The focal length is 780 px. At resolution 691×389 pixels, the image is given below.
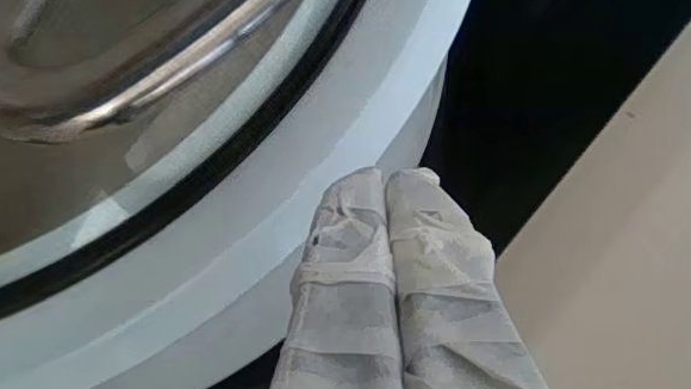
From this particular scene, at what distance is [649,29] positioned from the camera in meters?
0.313

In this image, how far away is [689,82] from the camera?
0.303 meters

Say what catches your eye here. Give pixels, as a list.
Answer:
- handle [116, 65]

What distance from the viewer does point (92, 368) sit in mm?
160

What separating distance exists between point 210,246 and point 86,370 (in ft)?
0.121

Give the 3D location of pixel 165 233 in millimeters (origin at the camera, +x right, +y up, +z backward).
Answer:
(-39, -9, -166)

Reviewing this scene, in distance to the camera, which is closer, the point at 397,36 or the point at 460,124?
the point at 397,36

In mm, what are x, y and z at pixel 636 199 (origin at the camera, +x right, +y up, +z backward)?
(107, -2, -288)

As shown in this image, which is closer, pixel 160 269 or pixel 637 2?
pixel 160 269

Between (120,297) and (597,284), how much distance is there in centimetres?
17.9

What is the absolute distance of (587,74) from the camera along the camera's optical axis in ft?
1.012

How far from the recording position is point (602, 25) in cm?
31.6

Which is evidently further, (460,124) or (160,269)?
(460,124)

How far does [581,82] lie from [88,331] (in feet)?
0.720

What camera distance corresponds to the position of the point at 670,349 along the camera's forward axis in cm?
26.6

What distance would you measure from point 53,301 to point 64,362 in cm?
1.3

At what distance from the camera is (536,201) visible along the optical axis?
291 mm

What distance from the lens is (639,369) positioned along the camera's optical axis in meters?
0.265
